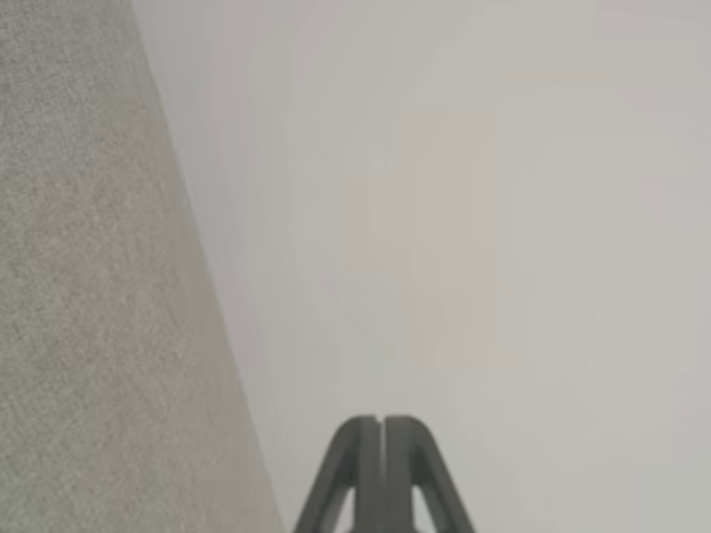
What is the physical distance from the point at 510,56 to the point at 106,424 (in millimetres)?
367

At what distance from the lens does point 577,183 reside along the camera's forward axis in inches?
21.51

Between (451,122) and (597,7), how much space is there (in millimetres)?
122

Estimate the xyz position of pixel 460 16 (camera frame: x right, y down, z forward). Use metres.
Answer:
(0.071, -0.167, 0.511)

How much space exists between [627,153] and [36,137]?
1.316ft

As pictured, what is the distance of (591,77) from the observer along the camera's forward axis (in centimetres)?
51.3

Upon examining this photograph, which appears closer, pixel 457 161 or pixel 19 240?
pixel 19 240

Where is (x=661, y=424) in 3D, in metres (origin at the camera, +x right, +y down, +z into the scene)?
(0.260, 0.133, 0.624)

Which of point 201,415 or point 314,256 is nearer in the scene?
point 201,415

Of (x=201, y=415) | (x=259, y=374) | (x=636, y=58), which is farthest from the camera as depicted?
(x=259, y=374)

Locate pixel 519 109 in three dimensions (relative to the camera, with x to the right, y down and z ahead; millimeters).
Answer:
(116, -110, 531)

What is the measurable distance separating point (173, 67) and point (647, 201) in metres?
0.365

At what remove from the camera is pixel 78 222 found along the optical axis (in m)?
0.283

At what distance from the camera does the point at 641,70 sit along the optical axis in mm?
505

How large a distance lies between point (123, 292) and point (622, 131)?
368 mm

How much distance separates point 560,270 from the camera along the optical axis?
578 mm

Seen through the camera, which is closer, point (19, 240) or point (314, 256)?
point (19, 240)

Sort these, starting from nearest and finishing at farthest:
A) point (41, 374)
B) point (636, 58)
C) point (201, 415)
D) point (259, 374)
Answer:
point (41, 374)
point (201, 415)
point (636, 58)
point (259, 374)

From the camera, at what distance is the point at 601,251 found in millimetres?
566

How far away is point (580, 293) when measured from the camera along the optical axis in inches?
22.97

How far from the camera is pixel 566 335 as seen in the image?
1.974 ft

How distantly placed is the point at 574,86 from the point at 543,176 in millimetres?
67

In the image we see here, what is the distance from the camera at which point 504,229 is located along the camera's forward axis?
571 mm
